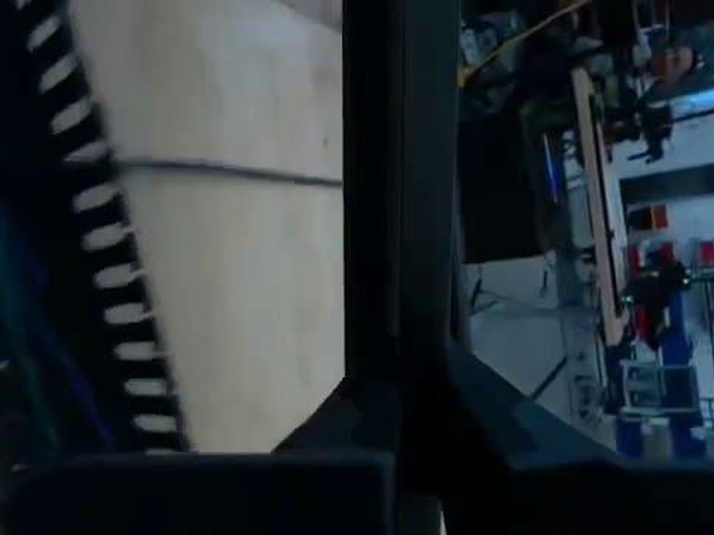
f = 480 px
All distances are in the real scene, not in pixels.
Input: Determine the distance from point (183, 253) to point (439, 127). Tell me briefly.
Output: About 196 millimetres.
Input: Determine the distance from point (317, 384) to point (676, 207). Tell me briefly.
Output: About 4327 millimetres.
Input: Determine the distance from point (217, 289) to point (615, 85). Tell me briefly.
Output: About 2782 millimetres.
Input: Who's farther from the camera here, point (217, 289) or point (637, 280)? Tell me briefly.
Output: Point (637, 280) is further away.
